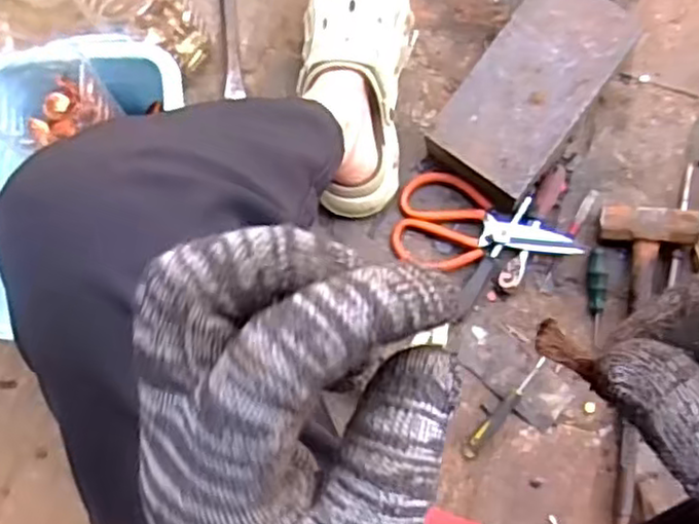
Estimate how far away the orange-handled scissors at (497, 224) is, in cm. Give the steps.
Opposite edges: (398, 197), (584, 251)
Physical size across the view ≈ 20.5 cm
Size in pixels = sqrt((584 - 398)^2 + (251 - 197)^2) = 194 px
Focal length ≈ 720 px
Distance = focal length * physical size / size in pixels = 720 * 20.5 / 194 = 76.1 cm
